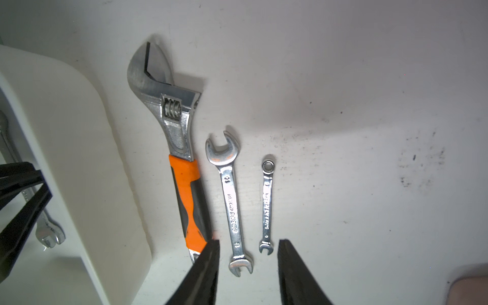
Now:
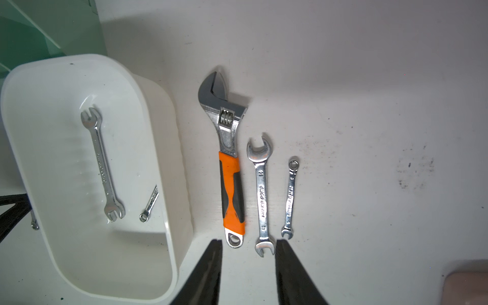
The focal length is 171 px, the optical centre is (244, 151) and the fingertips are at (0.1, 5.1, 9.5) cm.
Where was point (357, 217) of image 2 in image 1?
[350, 224]
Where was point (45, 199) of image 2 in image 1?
out of view
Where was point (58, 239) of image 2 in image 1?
out of view
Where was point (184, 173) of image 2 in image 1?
[129, 185]
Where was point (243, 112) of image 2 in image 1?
[194, 100]
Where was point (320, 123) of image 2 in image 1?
[299, 109]
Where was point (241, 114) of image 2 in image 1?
[191, 102]
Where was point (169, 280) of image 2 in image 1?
out of view
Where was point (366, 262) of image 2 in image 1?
[361, 273]
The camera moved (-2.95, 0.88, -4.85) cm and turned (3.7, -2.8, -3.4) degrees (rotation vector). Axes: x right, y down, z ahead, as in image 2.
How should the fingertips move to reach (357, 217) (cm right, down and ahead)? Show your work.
In image 1: (350, 224)
Lens distortion: small
Without the rotation = (350, 224) rotated by (-3.7, 2.8, 3.4) degrees = (360, 247)
Disparity in y = 247 - 217 = 30 px
Pixels from centre = 247 - 151 = 96 px
Depth = (focal length · move down - pixels from centre · move ahead) / disparity = (171 · 0.88 - 96 · (-4.85)) / 30 = (150.48 - (-465.6)) / 30 = 616.08 / 30 = 20.5 cm
Right of the camera ≈ 13.6 cm
Down from the camera ≈ 7.3 cm
From the fingertips = (right, down, depth) - fingertips = (13.6, 7.3, 20.5) - (0.1, 5.1, 9.5) = (13.5, 2.2, 11.0) cm
Is that point where the fingertips would close? no
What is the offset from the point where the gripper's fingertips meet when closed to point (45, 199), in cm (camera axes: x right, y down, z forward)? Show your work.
In image 1: out of view, so can't triangulate
Estimated depth ≈ 20.6 cm
Right of the camera ≈ -24.0 cm
Down from the camera ≈ 5.4 cm
From the fingertips = (right, down, depth) - fingertips = (-24.0, 5.4, 20.6) - (0.1, 5.1, 9.5) = (-24.1, 0.3, 11.1) cm
Is that point where the fingertips would close? no
